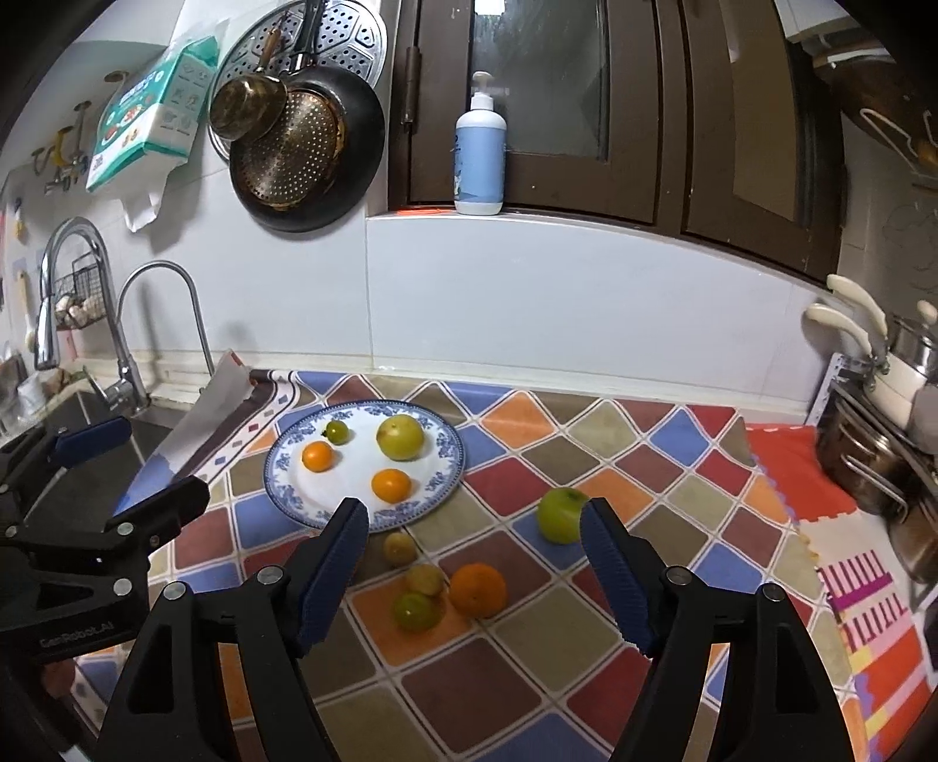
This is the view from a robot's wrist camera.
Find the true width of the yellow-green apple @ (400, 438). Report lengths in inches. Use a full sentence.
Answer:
The yellow-green apple @ (400, 438) measures 1.9 in across.
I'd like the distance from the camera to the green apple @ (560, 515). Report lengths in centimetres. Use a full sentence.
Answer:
Along the camera's viewing axis, the green apple @ (560, 515) is 27.4 cm out.
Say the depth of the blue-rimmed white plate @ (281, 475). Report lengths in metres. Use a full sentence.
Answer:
The blue-rimmed white plate @ (281, 475) appears at a camera distance of 0.333 m.
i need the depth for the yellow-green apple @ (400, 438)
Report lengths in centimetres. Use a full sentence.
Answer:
From where the picture was taken, the yellow-green apple @ (400, 438) is about 35.5 cm away.
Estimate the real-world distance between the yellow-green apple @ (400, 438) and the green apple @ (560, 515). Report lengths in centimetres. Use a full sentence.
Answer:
As the crow flies, the yellow-green apple @ (400, 438) to the green apple @ (560, 515) is 17.3 cm.
